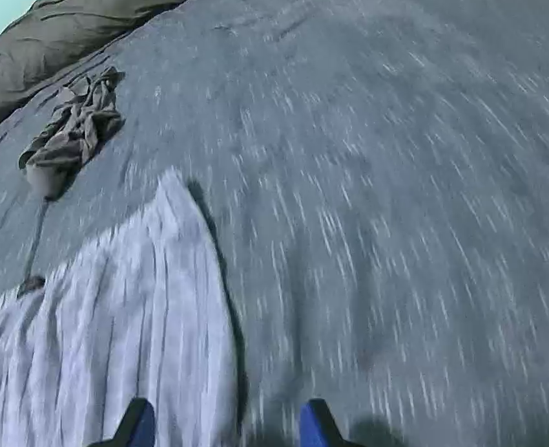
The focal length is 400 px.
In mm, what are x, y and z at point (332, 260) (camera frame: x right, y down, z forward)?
(27, 17, 187)

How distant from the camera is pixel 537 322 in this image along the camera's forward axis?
0.413ft

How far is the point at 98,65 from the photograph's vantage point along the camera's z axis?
0.671 m

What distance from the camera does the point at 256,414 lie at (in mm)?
151

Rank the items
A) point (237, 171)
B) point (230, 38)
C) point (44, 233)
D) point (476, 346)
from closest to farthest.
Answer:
point (476, 346)
point (237, 171)
point (44, 233)
point (230, 38)

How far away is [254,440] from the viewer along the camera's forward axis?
14.4cm

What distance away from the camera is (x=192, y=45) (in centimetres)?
49.5

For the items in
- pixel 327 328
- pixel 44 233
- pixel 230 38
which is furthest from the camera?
pixel 230 38

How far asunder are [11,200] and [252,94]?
1.150ft

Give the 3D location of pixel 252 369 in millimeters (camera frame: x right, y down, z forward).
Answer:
(-9, 63, 166)

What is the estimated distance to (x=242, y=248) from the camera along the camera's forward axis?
21.7cm

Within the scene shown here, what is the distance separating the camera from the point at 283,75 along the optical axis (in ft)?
1.072

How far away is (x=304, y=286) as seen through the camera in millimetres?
184

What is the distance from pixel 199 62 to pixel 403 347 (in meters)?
0.396

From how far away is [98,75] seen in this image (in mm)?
539

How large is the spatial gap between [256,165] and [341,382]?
0.154m

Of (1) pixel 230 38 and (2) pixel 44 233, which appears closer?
(2) pixel 44 233

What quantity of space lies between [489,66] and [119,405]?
1.014 feet

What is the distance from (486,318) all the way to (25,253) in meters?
0.369

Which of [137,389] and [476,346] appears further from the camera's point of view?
[137,389]

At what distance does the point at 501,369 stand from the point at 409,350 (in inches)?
1.51

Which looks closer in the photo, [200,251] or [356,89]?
[200,251]

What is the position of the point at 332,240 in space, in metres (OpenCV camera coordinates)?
(0.028, 0.008, 0.195)
